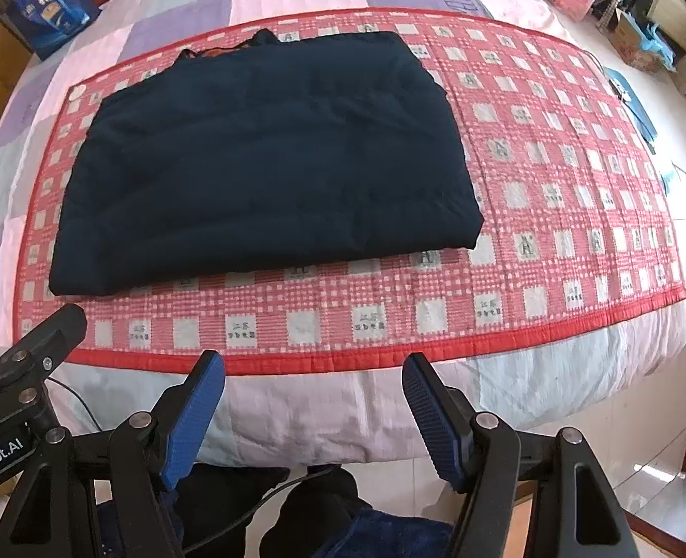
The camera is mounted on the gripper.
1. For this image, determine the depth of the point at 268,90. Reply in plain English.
It's 35.9 cm away.
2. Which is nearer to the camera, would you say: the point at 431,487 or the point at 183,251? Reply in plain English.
It's the point at 183,251.
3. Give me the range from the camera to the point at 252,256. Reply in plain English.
34.8 cm, roughly.
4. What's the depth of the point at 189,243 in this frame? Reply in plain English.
Somewhere near 34.6 cm.
